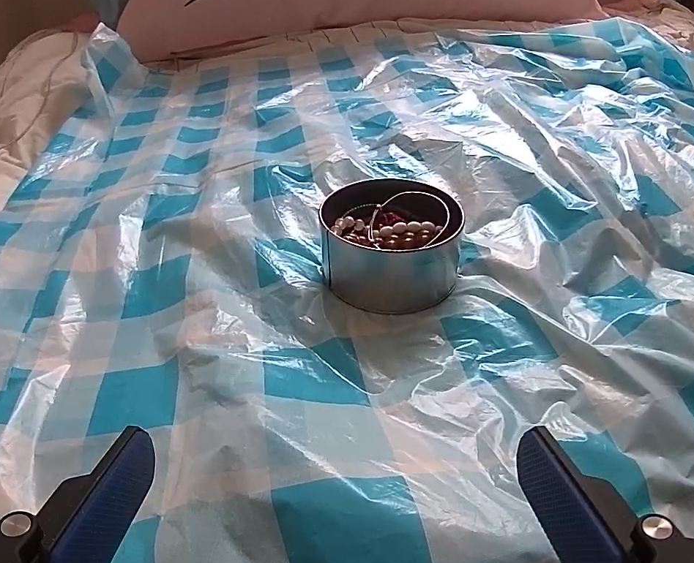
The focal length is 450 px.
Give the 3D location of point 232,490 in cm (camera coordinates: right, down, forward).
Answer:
(-4.8, 8.7, 17.0)

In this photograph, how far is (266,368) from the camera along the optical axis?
242 millimetres

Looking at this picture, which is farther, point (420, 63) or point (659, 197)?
point (420, 63)

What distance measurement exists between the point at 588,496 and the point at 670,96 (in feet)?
2.28

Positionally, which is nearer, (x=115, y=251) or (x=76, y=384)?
(x=76, y=384)

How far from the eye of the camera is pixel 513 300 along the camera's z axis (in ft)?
0.90

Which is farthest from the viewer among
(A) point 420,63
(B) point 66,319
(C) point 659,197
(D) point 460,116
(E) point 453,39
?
(E) point 453,39

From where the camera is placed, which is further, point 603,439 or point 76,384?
point 76,384

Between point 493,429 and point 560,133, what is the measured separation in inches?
13.72

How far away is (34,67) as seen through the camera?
628 millimetres

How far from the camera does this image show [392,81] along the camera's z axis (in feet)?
2.07

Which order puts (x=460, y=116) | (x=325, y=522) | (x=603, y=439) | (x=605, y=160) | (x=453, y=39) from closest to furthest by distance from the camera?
(x=325, y=522) → (x=603, y=439) → (x=605, y=160) → (x=460, y=116) → (x=453, y=39)

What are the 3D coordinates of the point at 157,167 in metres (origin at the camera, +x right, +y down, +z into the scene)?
(-0.214, -0.132, 0.470)

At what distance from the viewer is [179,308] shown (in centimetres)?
29.8

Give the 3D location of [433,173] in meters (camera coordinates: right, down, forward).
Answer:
(0.081, -0.101, 0.408)

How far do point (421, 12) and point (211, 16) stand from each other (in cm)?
43.6

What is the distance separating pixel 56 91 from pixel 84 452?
0.67 m

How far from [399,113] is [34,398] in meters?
0.47

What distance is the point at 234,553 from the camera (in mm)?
154

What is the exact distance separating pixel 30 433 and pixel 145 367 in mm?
87

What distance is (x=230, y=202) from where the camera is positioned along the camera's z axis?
380 mm

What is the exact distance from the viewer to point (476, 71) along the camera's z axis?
2.099 feet

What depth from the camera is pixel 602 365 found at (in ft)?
0.71
